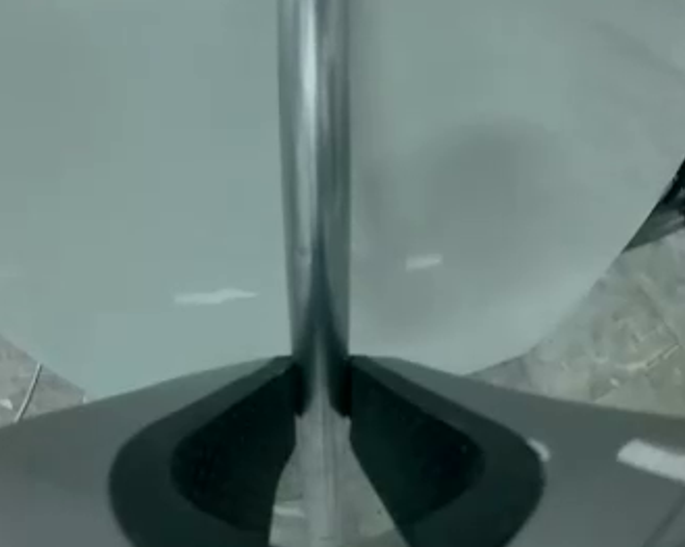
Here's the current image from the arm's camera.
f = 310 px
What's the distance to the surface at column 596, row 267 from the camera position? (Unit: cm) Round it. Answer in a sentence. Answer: The distance from the camera to the surface at column 596, row 267 comes out to 34 centimetres.
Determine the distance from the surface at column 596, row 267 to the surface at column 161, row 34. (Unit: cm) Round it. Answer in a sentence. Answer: The surface at column 596, row 267 and the surface at column 161, row 34 sit about 46 centimetres from each other.
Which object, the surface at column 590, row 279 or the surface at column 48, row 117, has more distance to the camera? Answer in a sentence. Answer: Between the surface at column 590, row 279 and the surface at column 48, row 117, the object deeper in the scene is the surface at column 590, row 279.
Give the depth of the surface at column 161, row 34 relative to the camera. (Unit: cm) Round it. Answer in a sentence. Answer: Measured from the camera, the surface at column 161, row 34 is 7 centimetres away.
